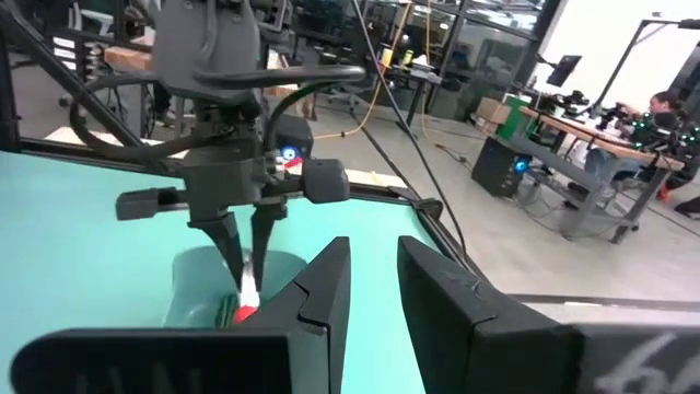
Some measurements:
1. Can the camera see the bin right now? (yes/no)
yes
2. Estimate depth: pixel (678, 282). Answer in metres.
2.60 meters
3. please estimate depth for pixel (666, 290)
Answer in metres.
2.46 meters
